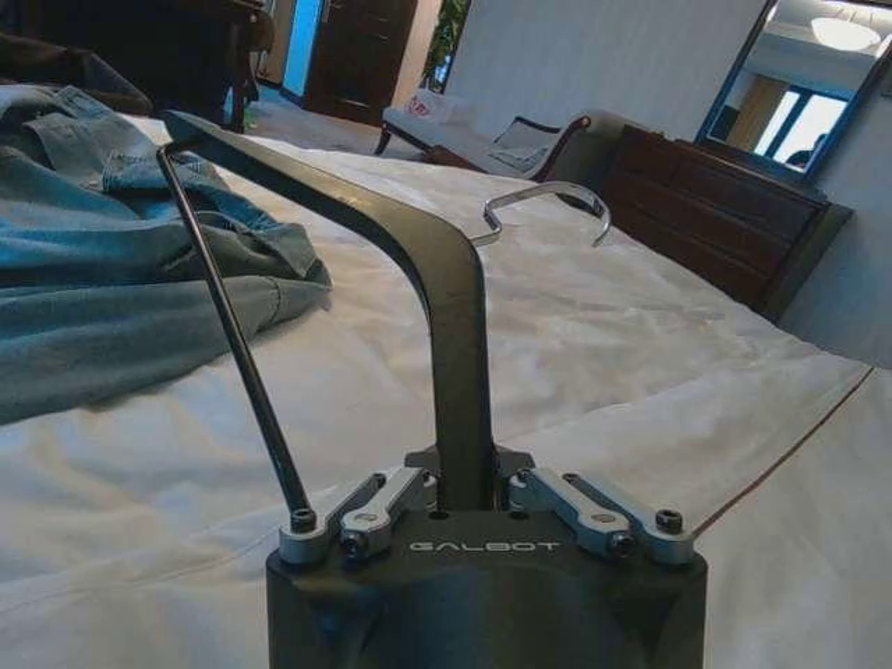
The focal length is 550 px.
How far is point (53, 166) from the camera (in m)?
0.749
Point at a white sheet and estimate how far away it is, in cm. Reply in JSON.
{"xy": [141, 505], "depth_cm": 38.0}
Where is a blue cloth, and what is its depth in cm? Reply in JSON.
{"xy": [106, 310], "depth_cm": 48.0}
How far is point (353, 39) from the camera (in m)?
4.904
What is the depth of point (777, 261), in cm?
261.8
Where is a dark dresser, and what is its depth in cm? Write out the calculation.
Location: (754, 233)
Edges: (616, 158), (813, 266)
Size in pixels = √((813 - 616)² + (266 - 158)²) = 225 px
Real size ≈ 118.0 cm
Depth = focal length · real size / size in pixels = 550 · 118.0 / 225 = 288.4 cm
